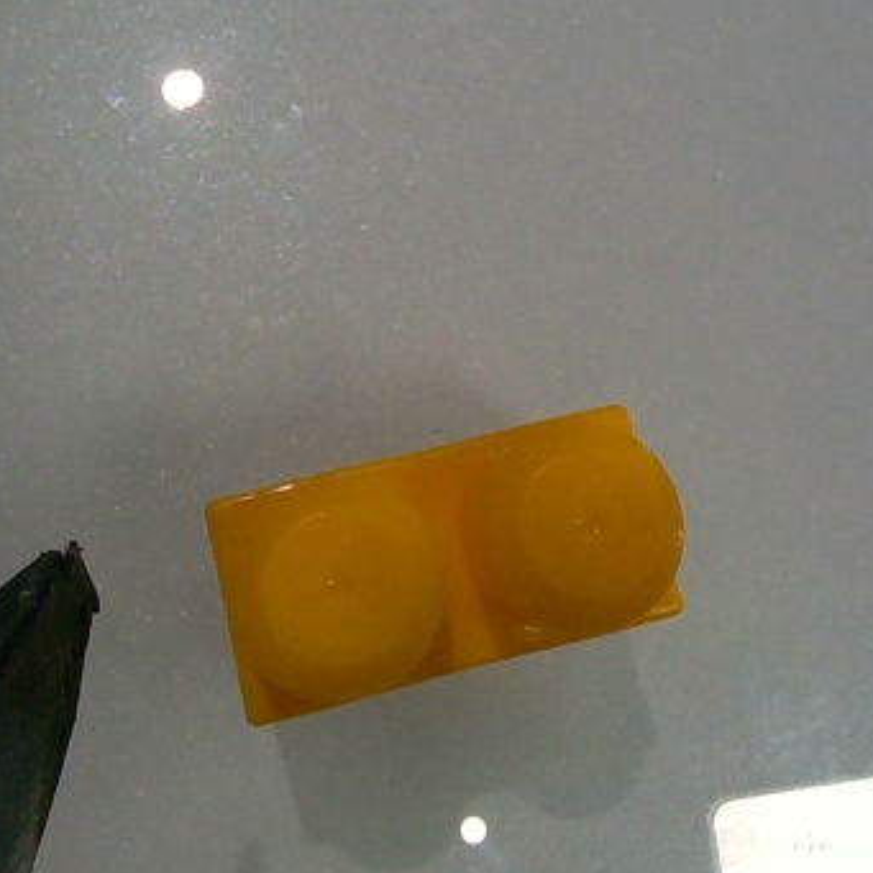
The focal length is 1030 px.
<question>Are your fingers closer to the bright white rectangle at (x=856, y=848) or the yellow block at (x=385, y=574)?</question>
<answer>The yellow block</answer>
